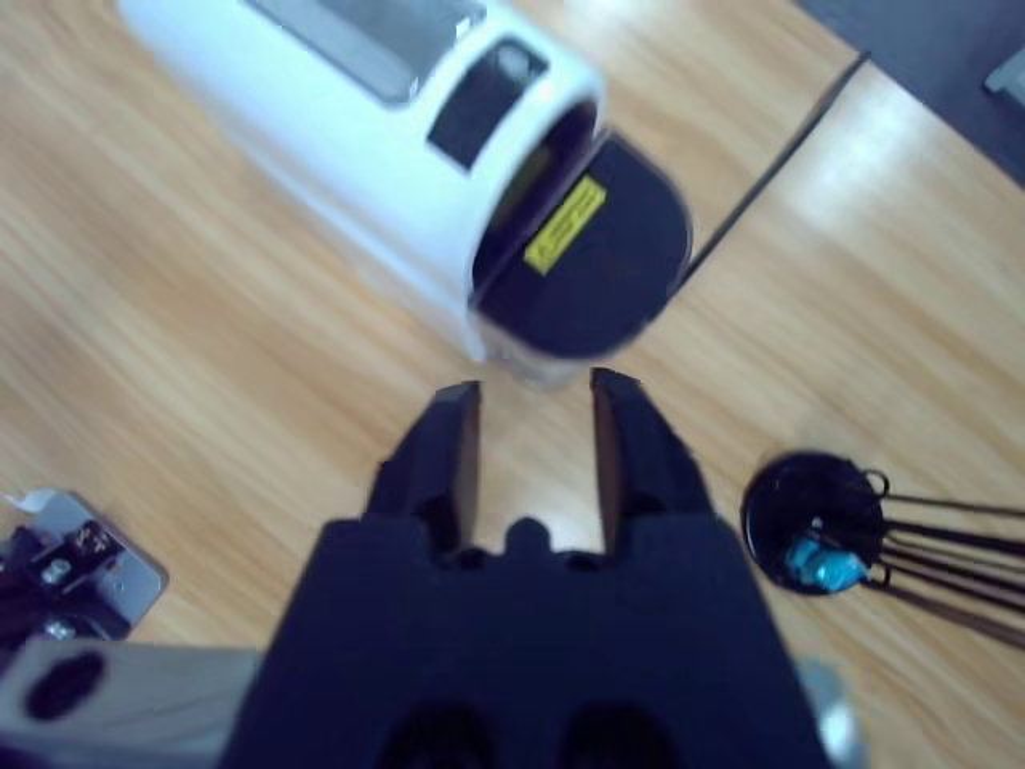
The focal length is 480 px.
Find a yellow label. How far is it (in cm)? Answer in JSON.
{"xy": [578, 209], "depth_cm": 21.4}
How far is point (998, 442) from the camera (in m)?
0.384
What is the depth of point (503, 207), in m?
0.210
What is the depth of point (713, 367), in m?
0.382
